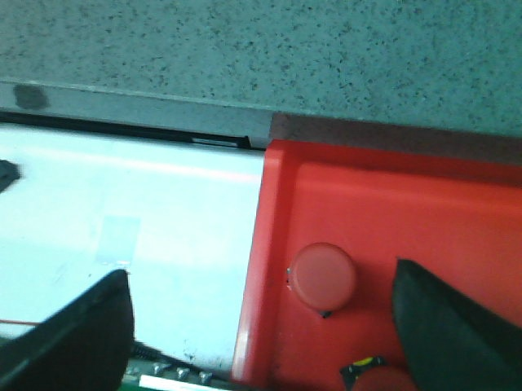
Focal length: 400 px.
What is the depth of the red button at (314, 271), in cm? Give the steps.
Real span ~ 3.7 cm
Edges: (294, 259), (351, 293)
Span in the image = sqrt((351 - 294)**2 + (293 - 259)**2) = 66 px
Distance = focal length * real span / span in the image = 400 * 3.7 / 66 = 22.4 cm
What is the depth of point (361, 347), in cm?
28.2
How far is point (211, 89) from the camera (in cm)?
25.1
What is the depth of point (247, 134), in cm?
28.0
